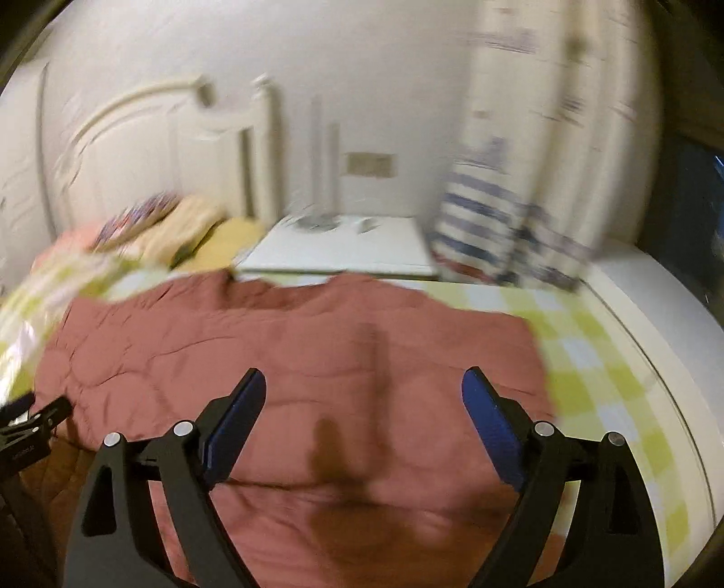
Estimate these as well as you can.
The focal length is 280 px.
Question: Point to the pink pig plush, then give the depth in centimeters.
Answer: I don't see any pink pig plush in this image.

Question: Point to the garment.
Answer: column 316, row 362

